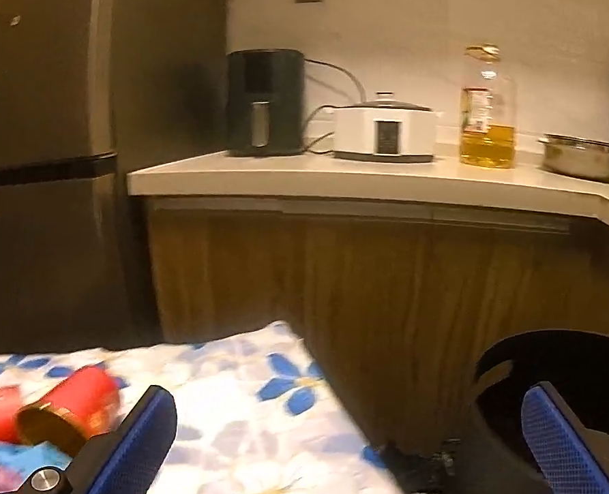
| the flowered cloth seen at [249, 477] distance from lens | 28.8 cm |
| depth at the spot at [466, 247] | 78.1 cm |
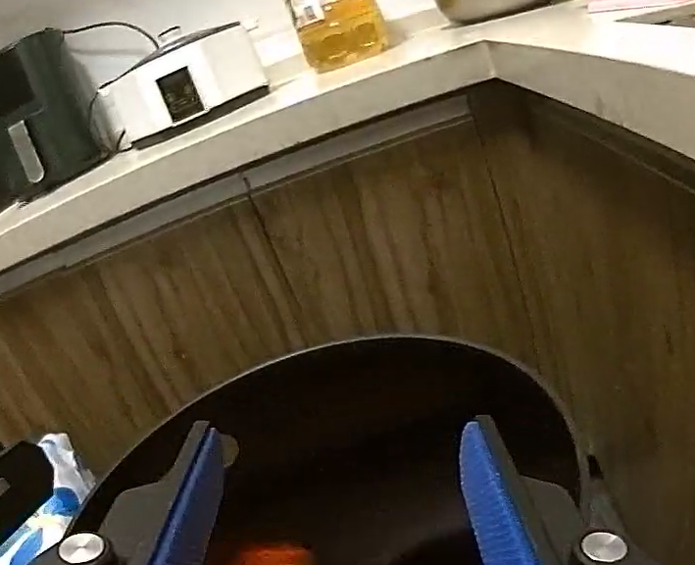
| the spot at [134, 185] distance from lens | 71.6 cm |
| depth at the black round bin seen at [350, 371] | 31.0 cm |
